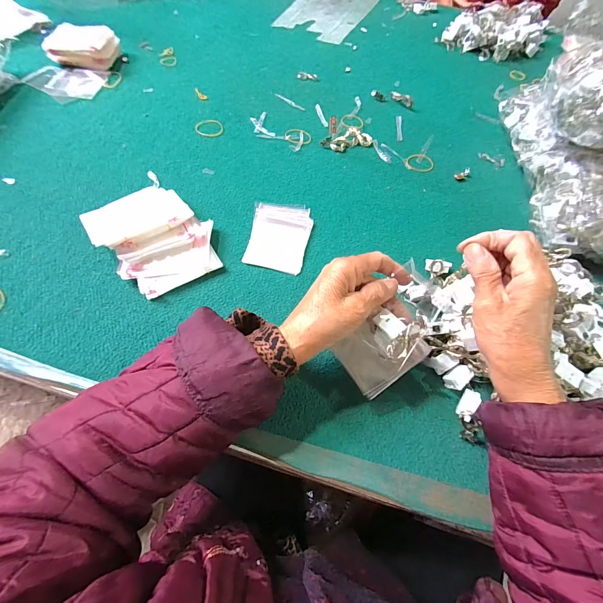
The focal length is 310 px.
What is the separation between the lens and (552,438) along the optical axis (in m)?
0.211

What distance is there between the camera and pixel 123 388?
0.815 ft

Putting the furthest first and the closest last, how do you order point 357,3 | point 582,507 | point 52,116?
1. point 357,3
2. point 52,116
3. point 582,507

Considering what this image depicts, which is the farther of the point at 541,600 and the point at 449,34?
the point at 449,34

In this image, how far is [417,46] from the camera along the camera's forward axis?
700 millimetres

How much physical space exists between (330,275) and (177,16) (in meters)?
0.829

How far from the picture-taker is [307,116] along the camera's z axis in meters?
0.544

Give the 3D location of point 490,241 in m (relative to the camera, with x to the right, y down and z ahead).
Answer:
(0.164, -0.052, 0.265)

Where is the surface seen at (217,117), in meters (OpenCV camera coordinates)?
(-0.146, -0.317, 0.530)

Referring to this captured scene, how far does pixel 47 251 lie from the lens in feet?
1.242

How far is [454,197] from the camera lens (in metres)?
0.472

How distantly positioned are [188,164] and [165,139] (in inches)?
2.87

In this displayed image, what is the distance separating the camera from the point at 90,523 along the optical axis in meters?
0.205

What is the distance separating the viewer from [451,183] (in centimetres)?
48.5

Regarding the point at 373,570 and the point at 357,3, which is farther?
the point at 357,3

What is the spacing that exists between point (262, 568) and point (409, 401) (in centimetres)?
19.3

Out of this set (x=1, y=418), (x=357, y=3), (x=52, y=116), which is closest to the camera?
(x=1, y=418)

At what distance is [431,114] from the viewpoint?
573mm

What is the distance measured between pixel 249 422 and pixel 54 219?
38.0 centimetres

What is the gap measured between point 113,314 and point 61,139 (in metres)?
0.341

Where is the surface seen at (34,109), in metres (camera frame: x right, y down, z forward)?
(-0.445, -0.318, 0.512)

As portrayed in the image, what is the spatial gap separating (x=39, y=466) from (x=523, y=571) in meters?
0.360

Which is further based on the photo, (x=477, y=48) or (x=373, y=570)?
(x=477, y=48)
